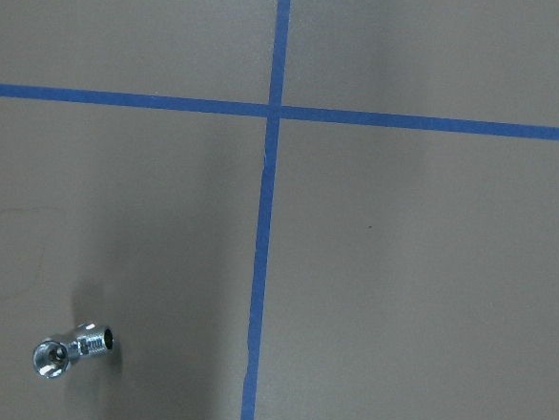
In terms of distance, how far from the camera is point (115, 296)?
33.9 centimetres

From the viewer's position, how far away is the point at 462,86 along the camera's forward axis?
1.128ft

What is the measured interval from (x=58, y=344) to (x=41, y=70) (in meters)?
0.211

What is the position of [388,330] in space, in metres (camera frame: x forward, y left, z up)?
(0.339, -0.083, -0.092)

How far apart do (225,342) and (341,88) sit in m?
0.216

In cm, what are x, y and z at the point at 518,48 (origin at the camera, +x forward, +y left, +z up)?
(34.5, -18.8, 12.7)

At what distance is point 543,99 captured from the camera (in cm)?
34.4

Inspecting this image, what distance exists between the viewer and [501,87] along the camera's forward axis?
344 millimetres

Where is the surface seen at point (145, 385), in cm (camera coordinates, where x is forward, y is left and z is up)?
(33.7, 10.2, -13.4)

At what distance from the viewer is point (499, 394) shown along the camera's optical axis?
338 mm

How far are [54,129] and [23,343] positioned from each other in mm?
168

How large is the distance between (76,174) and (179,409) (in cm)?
19.8

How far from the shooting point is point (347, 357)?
338 millimetres

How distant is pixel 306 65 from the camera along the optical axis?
344 millimetres

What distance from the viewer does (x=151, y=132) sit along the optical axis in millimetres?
343

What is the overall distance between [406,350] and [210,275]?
0.161 m

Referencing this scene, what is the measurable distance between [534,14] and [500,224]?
0.168 meters

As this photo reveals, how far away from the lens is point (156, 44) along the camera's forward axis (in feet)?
1.129
